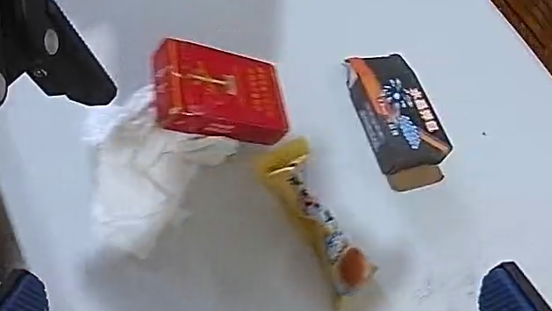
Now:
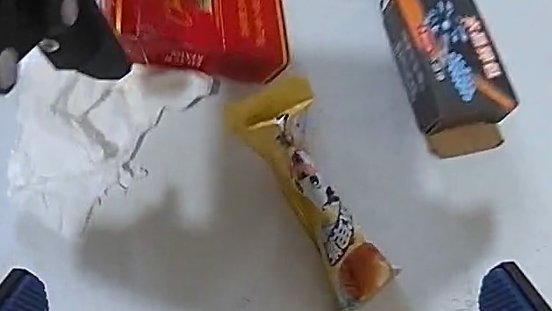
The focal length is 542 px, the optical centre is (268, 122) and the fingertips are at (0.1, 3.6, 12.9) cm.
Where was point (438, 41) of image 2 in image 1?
[392, 108]
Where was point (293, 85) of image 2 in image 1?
[296, 144]
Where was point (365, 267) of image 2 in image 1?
[354, 265]
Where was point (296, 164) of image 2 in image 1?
[303, 197]
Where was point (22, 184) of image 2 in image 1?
[105, 221]
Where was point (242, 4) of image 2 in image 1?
[254, 88]
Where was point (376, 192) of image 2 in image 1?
[357, 215]
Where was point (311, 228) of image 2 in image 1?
[314, 240]
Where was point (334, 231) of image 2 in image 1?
[332, 240]
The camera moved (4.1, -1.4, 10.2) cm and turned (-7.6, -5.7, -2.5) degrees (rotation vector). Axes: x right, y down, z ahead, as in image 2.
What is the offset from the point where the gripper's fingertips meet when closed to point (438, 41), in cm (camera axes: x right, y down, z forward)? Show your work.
Same point in image 1: (392, 108)
Lens distortion: too large to triangulate
Depth by eye ≈ 26.8 cm
Right of the camera ≈ 8.8 cm
Down from the camera ≈ -4.2 cm
From the fingertips = (right, down, depth) - fingertips = (8.8, -4.2, 26.8) - (0.1, 3.6, 12.9) = (8.7, -7.8, 13.9) cm
Is that point where the fingertips would close? no
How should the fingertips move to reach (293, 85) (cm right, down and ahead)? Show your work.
Same point in image 1: (296, 144)
Lens distortion: small
Without the rotation = (296, 144) rotated by (7.6, 5.7, 2.5) degrees = (351, 74)
Shift in x = 351 - 293 = 58 px
Pixels from centre = 351 - 268 = 83 px
Depth = (focal length * move right - pixels from centre * move ahead) / shift = (542 * 4.1 - 83 * 10.2) / 58 = (2222.2 - 846.6) / 58 = 1375.6 / 58 = 23.7 cm
Right of the camera = (x - centre x) * depth / focal length = (293 - 268) * 23.7 / 542 = 1.1 cm
Down from the camera = (y - centre y) * depth / focal length = (85 - 122) * 23.7 / 542 = -1.6 cm
From the fingertips = (right, down, depth) - fingertips = (1.1, -1.6, 23.7) - (0.1, 3.6, 12.9) = (1.0, -5.2, 10.8) cm
Is that point where the fingertips would close? no
